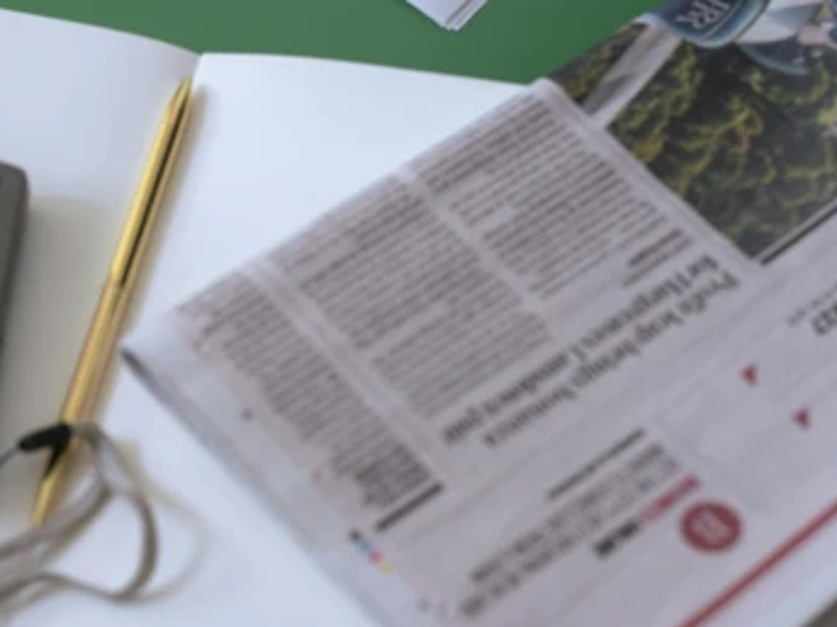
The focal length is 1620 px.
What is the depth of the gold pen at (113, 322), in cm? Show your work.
Edges: (184, 80), (42, 521)
True size parallel to the image plane ≈ 19.1 cm
Size in the image = sqrt((184 - 42)^2 + (521 - 80)^2) = 463 px
Depth = focal length * true size / size in the image = 1620 * 19.1 / 463 = 66.8 cm
